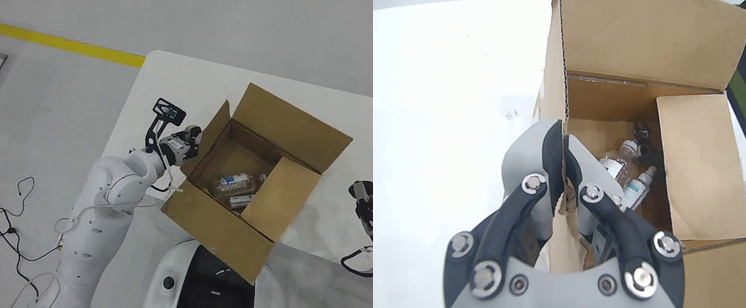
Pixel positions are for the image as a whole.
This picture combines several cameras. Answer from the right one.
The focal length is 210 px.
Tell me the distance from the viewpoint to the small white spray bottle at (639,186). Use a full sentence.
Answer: The small white spray bottle at (639,186) lies at roughly 13.1 in from the camera.
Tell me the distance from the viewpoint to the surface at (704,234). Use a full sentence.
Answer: The surface at (704,234) lies at roughly 10.4 in from the camera.
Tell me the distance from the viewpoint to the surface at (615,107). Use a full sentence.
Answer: The surface at (615,107) lies at roughly 13.0 in from the camera.
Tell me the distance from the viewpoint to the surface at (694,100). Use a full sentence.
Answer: The surface at (694,100) lies at roughly 11.5 in from the camera.
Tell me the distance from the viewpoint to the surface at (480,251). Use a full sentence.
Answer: The surface at (480,251) lies at roughly 2.7 in from the camera.
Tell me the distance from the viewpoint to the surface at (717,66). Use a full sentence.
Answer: The surface at (717,66) lies at roughly 10.1 in from the camera.
